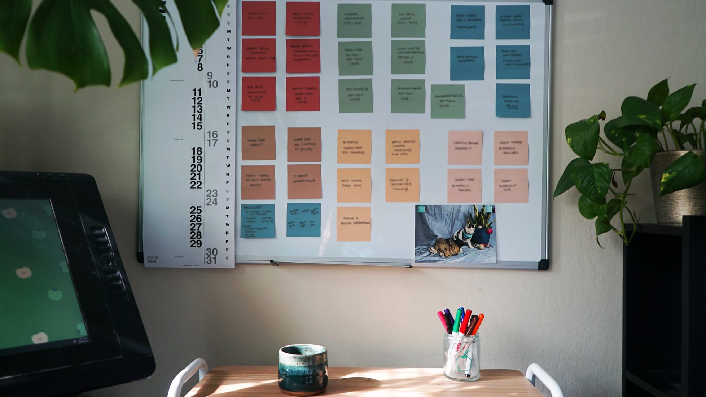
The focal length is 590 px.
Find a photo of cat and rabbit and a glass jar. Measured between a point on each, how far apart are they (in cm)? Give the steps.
Photo of cat and rabbit: at (455, 233), depth ~ 129.3 cm
Glass jar: at (461, 357), depth ~ 114.7 cm
Gap across the image ~ 23.3 cm
Depth gap = 129.3 - 114.7 = 14.6 cm
Distance = sqrt(gap across the image**2 + depth gap**2) = sqrt(23.3**2 + 14.6**2) = 27.5 cm
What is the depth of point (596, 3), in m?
1.300
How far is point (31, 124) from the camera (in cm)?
133.1
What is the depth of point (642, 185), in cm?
129.0
